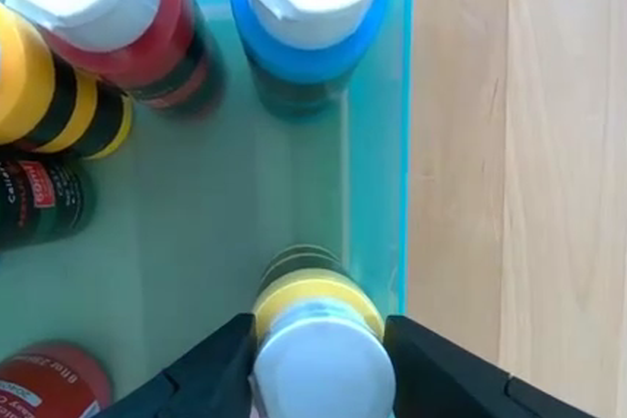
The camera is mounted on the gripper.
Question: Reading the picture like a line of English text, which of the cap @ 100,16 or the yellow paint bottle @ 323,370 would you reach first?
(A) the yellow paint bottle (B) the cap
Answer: B

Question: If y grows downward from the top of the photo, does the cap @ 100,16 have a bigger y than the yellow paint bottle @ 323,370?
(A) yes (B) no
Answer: B

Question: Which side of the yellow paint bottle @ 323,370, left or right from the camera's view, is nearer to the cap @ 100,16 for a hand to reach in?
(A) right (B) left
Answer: B

